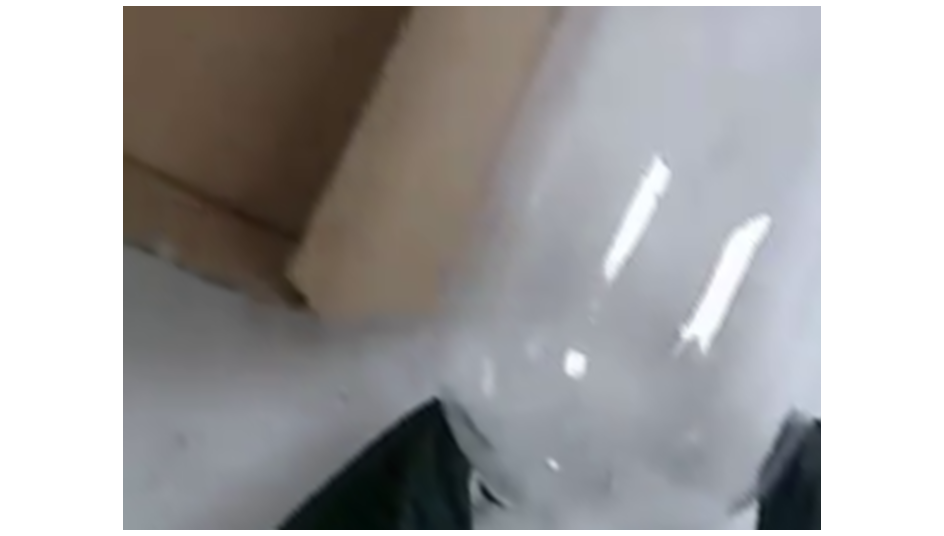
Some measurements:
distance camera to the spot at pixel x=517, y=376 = 0.13 m
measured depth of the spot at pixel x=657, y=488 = 0.13 m
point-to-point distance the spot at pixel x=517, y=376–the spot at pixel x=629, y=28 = 0.05 m
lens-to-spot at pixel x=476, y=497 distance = 0.13 m
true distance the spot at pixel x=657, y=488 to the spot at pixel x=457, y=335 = 0.03 m
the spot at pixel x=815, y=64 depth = 0.13 m
